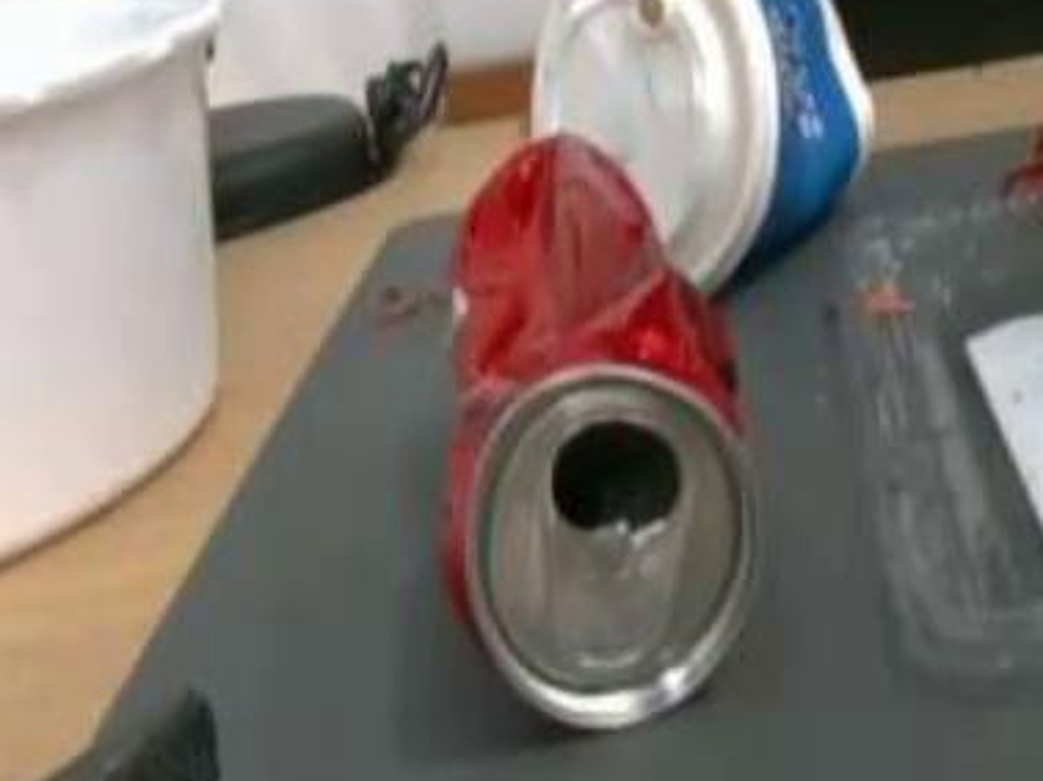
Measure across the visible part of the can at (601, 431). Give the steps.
Real size ≈ 5.2 cm
Opposite edges: (453, 431), (740, 431)
Size in pixels = 740 - 453 = 287 px
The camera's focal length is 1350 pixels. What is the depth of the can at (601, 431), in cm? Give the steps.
Distance = focal length * real size / size in pixels = 1350 * 5.2 / 287 = 24.5 cm
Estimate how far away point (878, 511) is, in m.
0.30
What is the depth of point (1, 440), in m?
0.35
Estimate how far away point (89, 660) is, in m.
0.32
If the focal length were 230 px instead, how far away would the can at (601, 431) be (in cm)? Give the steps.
Distance = focal length * real size / size in pixels = 230 * 5.2 / 287 = 4.2 cm
